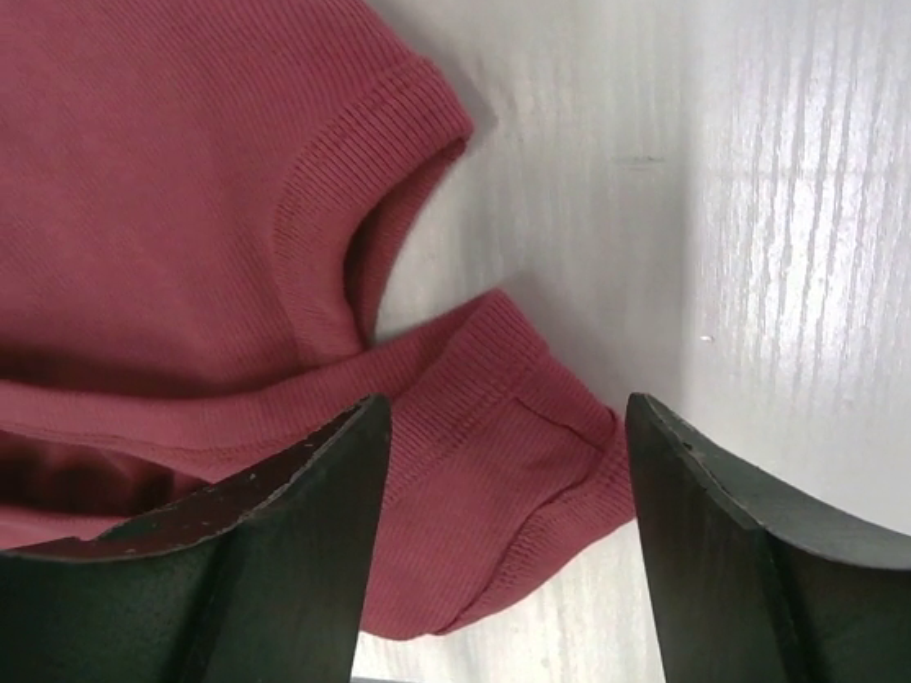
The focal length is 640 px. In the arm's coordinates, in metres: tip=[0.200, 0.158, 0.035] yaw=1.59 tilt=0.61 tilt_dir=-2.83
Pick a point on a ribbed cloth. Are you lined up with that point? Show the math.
Ribbed cloth: pixel (226, 146)
Where the gripper would land if lowered vertically: (507, 406)
Gap right in the picture ≈ -0.066 m
Gap up in the picture ≈ 0.057 m
Picture right, in the arm's axes = (cos(yaw), sin(yaw)) = (cos(1.59), sin(1.59)) = (-0.019, 1.000)
Picture up, in the arm's axes = (-sin(yaw), cos(yaw)) = (-1.000, -0.019)
Move = gap right × picture right + gap up × picture up = -0.066 × (-0.019, 1.000) + 0.057 × (-1.000, -0.019) = (-0.056, -0.067) m
Target = tip + move = (0.200, 0.158) + (-0.056, -0.067) = (0.144, 0.091) m
Distance to move = √((-0.056)² + (-0.067)²) = 0.087 m
Lined up (within 0.02 m)? 0.087 ≥ 0.02, so no
